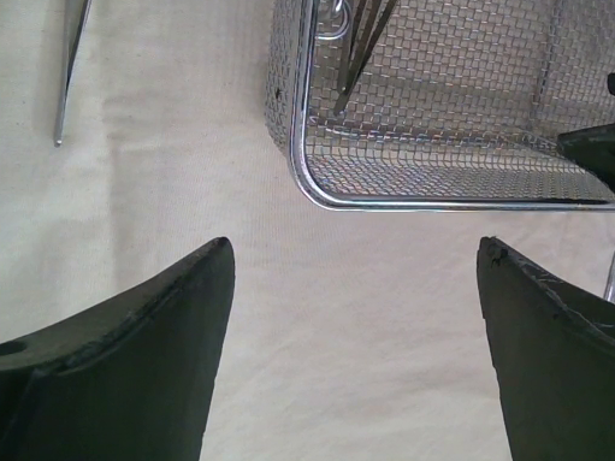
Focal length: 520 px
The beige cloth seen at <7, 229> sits 164mm from the gripper's fingertips.
